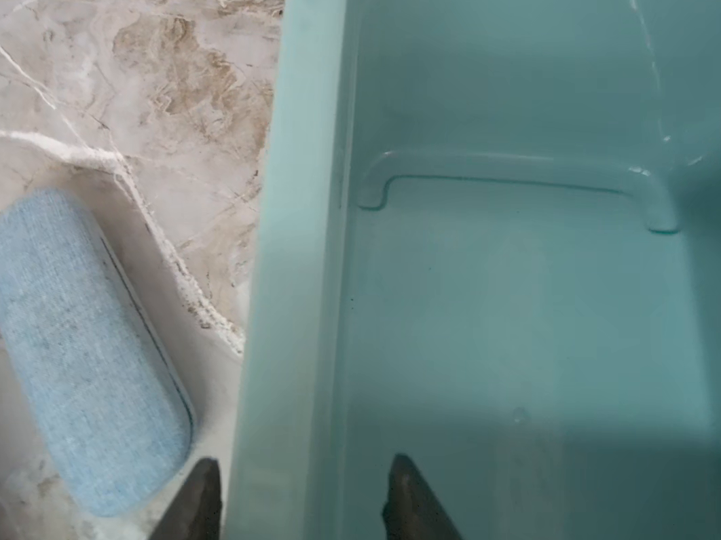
> how far till the fingertips are even with the blue case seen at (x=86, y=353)
I need it in centimetres. Roughly is fine.
10
> Estimate how far the blue case sits to the left or right of the gripper tips. I need it in centimetres. Roughly is fine. Use signs: + is left.
10
